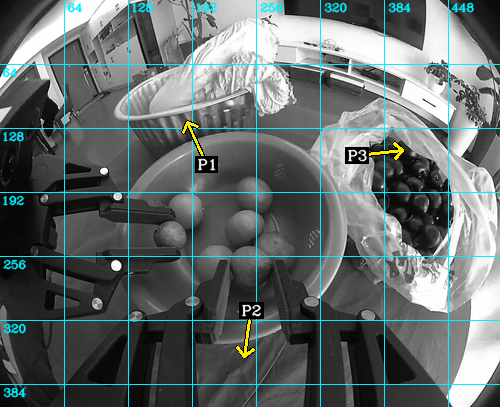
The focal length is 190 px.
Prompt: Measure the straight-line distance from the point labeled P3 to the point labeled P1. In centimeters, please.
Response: The distance is about 28.2 centimeters.

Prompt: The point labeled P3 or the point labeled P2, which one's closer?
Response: The point labeled P2 is in front.

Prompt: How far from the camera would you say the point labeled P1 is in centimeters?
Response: 19.5 centimeters or so.

